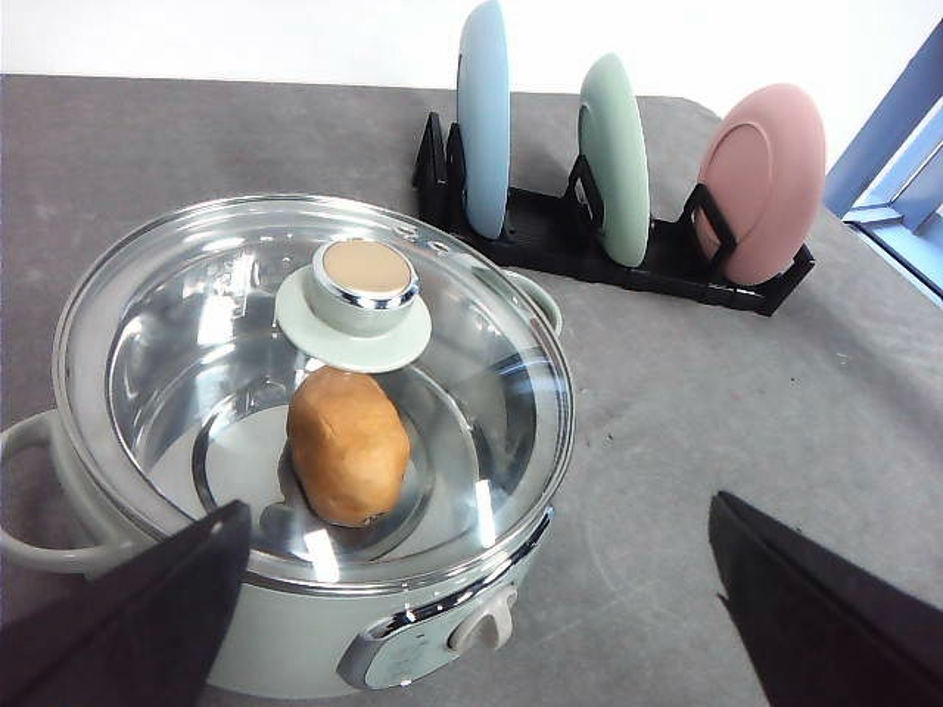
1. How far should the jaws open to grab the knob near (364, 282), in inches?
approximately 2.7 inches
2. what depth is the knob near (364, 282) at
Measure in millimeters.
approximately 284 millimeters
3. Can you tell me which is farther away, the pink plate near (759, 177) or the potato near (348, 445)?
the pink plate
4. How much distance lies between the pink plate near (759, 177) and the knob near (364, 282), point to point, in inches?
approximately 20.0 inches
